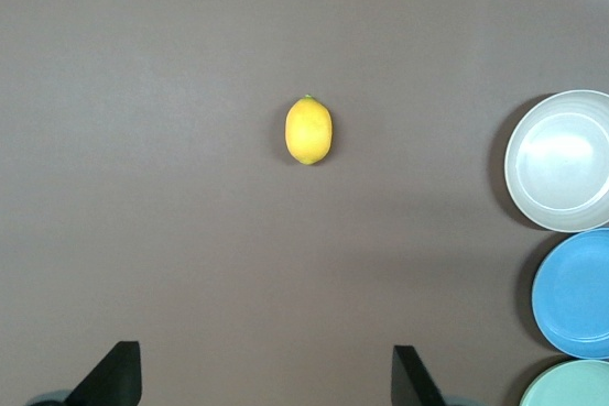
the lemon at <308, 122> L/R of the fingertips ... right
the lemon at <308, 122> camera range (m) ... 0.549
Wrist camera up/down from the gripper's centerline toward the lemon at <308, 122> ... up
